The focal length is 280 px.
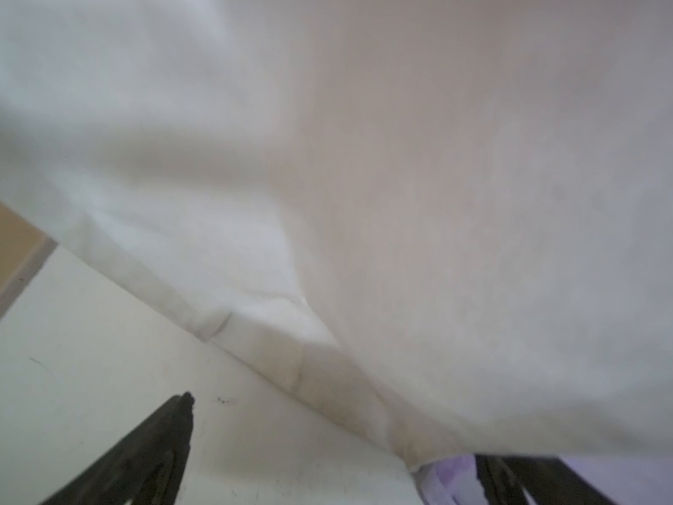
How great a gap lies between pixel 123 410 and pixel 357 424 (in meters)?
0.148

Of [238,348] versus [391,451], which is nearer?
[391,451]

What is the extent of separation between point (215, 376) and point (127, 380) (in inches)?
2.36

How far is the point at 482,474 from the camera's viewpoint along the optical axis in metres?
0.088

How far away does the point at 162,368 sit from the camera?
0.187 meters

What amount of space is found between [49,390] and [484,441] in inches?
10.07

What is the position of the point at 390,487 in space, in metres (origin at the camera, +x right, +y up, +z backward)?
(0.029, -0.119, -0.153)

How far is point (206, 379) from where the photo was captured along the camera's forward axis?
0.600 ft

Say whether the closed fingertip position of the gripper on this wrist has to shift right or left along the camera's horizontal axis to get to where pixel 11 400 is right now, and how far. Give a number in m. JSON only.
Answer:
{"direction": "left", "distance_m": 0.213}

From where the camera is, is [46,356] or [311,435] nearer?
[311,435]

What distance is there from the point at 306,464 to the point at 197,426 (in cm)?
6.9

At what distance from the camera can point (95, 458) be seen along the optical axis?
164 mm

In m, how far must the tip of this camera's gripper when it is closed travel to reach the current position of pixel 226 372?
0.116

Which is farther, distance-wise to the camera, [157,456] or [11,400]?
[11,400]

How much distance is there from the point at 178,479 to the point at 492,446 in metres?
0.095

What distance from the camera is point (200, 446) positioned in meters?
0.165

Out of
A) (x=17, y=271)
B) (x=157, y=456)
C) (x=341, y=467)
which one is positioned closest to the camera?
(x=157, y=456)

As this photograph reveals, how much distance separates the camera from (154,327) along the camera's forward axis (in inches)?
7.91

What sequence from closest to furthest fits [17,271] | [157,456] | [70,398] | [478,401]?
[157,456] < [478,401] < [70,398] < [17,271]

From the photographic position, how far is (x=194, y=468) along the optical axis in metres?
0.160

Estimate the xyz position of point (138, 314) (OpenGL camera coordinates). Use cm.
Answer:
(-14.7, -4.3, -20.6)

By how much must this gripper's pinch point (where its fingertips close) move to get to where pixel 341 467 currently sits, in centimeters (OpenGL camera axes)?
(0.5, -6.2, -6.3)

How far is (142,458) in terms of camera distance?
7.1 centimetres

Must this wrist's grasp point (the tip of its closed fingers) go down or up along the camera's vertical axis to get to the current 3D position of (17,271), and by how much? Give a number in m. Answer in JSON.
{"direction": "up", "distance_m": 0.035}

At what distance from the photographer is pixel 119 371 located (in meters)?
0.187

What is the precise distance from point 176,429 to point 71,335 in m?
0.184

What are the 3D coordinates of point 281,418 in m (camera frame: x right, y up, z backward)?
(-0.033, -0.094, -0.171)
